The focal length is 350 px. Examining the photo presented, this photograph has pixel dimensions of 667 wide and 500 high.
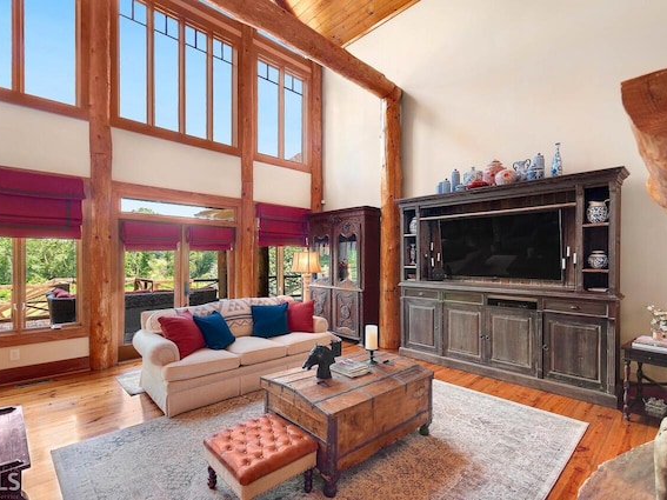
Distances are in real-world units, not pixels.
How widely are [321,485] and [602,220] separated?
3418 mm

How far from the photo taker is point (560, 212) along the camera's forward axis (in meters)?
3.82

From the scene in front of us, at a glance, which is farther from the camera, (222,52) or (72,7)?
(222,52)

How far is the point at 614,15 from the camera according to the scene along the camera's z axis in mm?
3754

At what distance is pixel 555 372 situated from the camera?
3.62 metres

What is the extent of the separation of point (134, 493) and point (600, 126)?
17.1 feet

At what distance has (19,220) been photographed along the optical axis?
12.1ft

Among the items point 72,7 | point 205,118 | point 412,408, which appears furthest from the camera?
point 205,118

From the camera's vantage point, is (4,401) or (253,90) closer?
(4,401)

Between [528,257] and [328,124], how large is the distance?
441 centimetres

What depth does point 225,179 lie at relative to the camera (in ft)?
18.2

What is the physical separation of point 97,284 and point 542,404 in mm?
5103

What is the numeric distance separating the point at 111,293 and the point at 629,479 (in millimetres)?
5030

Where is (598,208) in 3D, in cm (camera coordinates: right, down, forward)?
(255, -40, 345)

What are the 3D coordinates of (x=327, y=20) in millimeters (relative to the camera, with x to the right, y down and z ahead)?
(-113, -4031, 6113)

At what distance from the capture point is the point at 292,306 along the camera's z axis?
14.4 ft

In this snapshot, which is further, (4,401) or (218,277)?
(218,277)

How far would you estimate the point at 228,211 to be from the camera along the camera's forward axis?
18.6ft

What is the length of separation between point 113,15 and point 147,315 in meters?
3.93

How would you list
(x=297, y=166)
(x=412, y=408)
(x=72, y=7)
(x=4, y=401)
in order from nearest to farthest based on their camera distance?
(x=412, y=408)
(x=4, y=401)
(x=72, y=7)
(x=297, y=166)

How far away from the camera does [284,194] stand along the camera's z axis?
249 inches

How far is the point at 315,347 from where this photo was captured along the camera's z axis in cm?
265

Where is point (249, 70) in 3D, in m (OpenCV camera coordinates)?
(-1.42, -3.05, 5.84)
